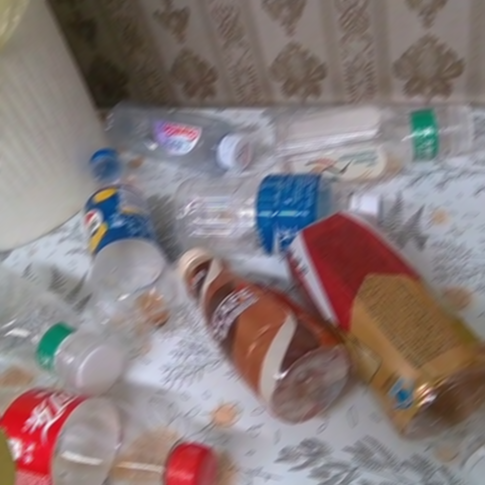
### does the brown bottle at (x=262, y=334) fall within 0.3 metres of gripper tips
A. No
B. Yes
B

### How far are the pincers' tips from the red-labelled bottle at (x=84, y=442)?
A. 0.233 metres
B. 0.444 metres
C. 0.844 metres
A

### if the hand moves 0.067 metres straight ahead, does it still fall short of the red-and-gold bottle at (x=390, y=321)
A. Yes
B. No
A

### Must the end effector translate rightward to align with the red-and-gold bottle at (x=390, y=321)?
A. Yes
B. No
A

